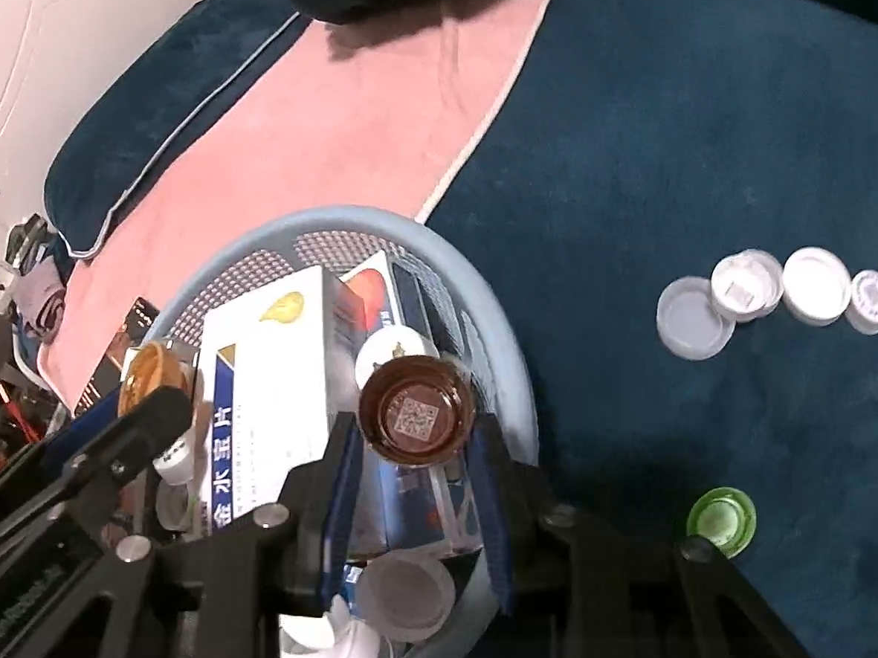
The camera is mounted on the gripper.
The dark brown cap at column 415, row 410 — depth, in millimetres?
Roughly 133mm.

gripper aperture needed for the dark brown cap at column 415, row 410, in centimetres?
Roughly 3.5cm.

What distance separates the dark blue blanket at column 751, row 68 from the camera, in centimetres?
Roughly 23.1cm.

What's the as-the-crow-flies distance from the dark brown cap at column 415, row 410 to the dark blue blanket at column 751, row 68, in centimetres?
Roughly 35.0cm.

